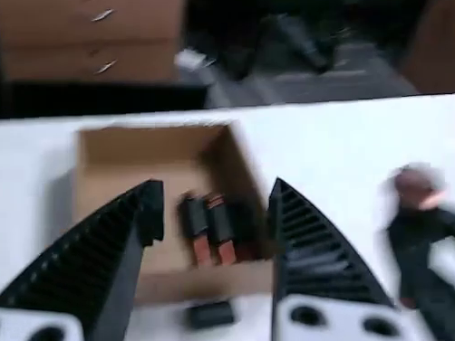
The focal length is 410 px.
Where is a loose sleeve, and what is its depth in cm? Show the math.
Position in the image: (211, 314)
Edges: (185, 319), (233, 311)
Size in the image = √((233 − 185)² + (319 − 311)²) = 49 px
True size ≈ 3.6 cm
Depth = focal length × true size / size in the image = 410 × 3.6 / 49 = 30.1 cm
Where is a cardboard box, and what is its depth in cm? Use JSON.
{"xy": [148, 146], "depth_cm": 42.2}
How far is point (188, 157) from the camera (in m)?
0.44
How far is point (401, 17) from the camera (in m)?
2.35
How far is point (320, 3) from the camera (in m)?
1.82
